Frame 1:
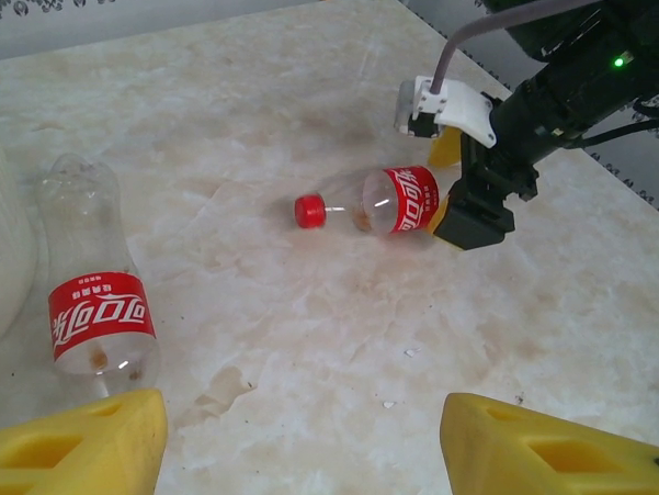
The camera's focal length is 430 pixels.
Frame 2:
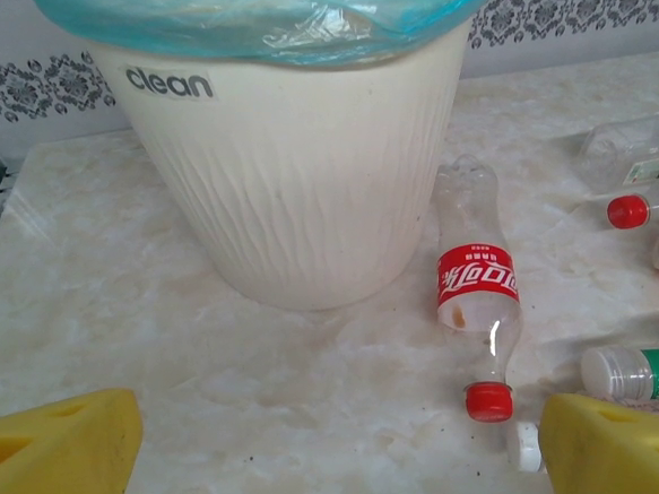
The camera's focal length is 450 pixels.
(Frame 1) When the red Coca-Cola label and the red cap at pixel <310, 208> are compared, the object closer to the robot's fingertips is the red Coca-Cola label.
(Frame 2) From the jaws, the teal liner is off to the left as seen in the photo.
